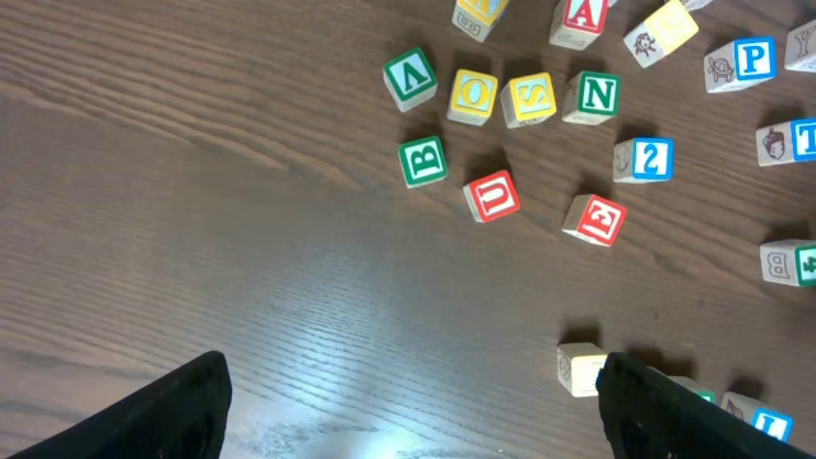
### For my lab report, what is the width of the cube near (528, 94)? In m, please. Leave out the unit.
0.036

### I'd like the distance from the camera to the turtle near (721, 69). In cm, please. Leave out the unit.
31.2

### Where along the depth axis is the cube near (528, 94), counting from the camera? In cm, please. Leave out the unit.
29.6

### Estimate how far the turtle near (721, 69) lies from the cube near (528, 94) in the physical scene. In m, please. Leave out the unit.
0.155

